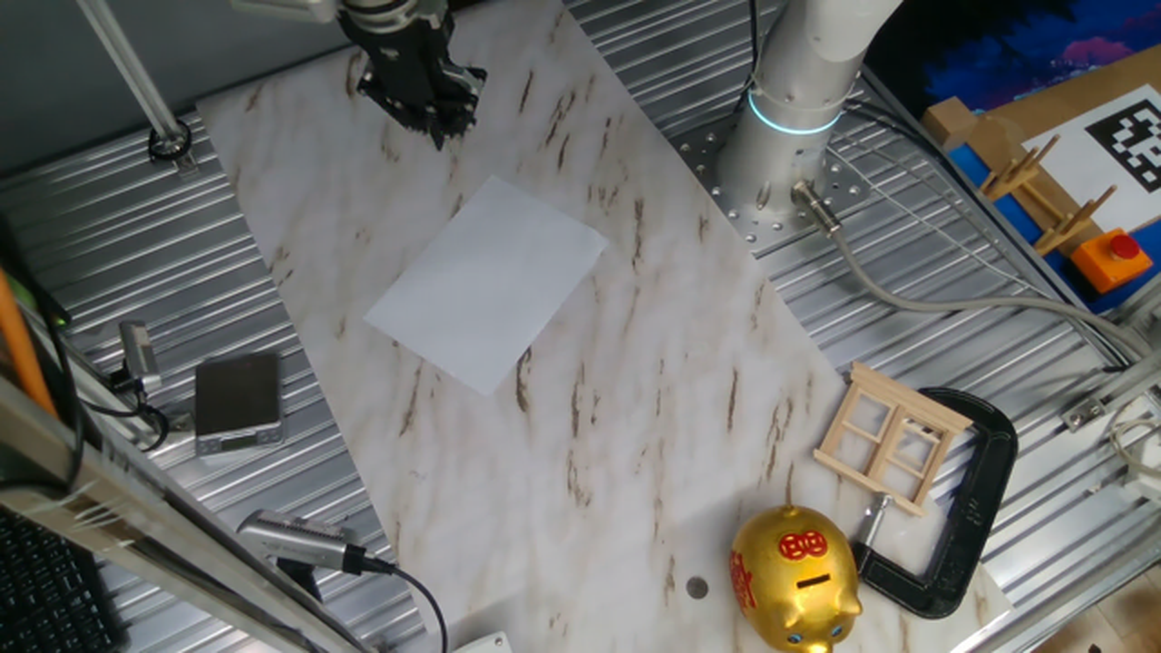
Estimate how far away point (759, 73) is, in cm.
105.5
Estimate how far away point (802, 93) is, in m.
1.016
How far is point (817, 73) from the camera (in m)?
0.985
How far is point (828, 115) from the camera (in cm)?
105.6
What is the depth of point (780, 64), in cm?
100.3
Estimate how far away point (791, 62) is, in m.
0.988
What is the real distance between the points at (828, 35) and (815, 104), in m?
0.115
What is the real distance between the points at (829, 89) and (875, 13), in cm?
11.6
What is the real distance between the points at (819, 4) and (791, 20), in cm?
7.0
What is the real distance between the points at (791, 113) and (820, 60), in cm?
9.2
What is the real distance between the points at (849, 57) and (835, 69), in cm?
2.1
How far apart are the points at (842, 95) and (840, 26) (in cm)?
13.4
